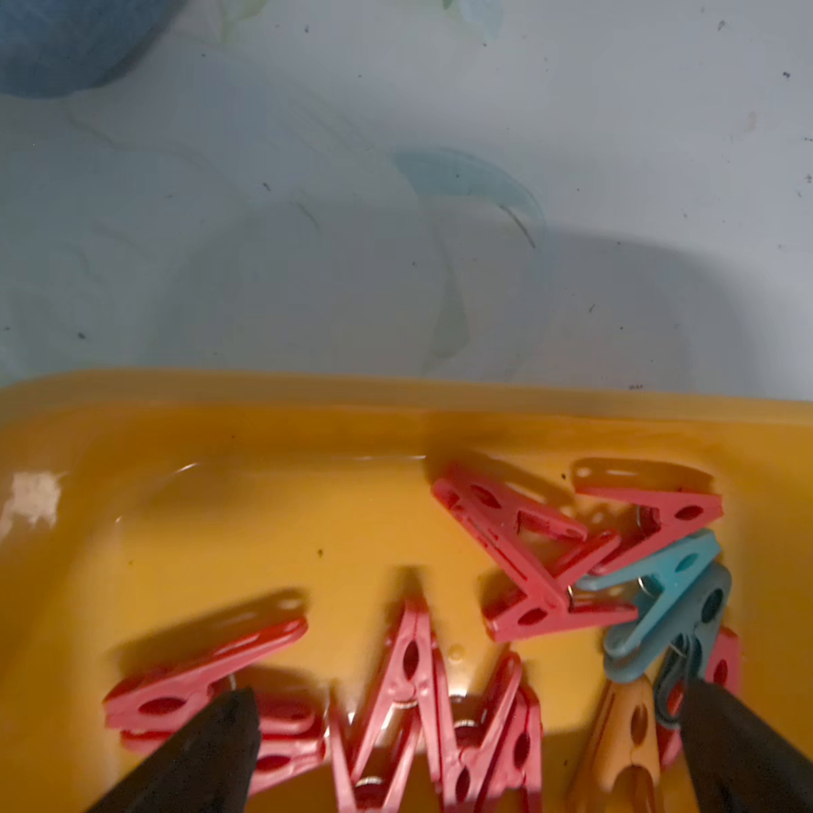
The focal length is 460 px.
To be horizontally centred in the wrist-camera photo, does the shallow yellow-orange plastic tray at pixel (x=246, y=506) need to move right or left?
right
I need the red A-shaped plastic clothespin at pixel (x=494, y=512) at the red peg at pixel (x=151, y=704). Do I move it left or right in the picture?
left
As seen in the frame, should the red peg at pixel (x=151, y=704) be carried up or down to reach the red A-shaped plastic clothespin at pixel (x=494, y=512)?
up
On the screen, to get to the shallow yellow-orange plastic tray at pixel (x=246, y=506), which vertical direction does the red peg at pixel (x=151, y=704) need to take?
up
